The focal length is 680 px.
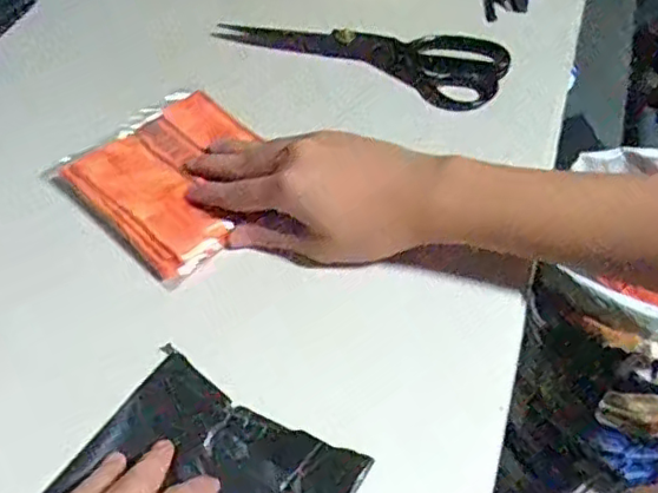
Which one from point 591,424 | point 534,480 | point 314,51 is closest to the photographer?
point 314,51

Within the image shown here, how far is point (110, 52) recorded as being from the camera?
585 mm

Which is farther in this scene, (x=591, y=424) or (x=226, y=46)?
(x=591, y=424)

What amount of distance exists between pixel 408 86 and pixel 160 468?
350 millimetres

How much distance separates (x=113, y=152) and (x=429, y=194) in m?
0.23

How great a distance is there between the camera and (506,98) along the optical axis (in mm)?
527

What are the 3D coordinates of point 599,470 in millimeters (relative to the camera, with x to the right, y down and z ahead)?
(340, 281, 857)

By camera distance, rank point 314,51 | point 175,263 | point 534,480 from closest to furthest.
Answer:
point 175,263 < point 314,51 < point 534,480

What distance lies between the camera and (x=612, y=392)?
0.75 m

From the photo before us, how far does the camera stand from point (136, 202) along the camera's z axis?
0.46m

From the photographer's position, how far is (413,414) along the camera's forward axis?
1.344 feet

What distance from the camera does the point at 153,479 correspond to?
1.053 feet

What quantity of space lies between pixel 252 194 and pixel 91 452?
174mm

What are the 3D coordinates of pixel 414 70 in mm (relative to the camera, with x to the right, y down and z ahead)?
(69, -143, 553)

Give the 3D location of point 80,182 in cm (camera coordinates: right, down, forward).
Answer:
(-17.0, -4.4, 46.7)

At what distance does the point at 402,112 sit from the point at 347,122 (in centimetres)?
4.4

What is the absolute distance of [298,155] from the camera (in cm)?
40.9

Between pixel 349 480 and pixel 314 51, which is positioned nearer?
pixel 349 480

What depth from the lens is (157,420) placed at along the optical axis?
37.2cm

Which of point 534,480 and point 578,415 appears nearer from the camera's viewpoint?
point 578,415

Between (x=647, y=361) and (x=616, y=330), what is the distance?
45 millimetres

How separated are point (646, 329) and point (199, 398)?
480 mm

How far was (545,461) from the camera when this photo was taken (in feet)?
2.98
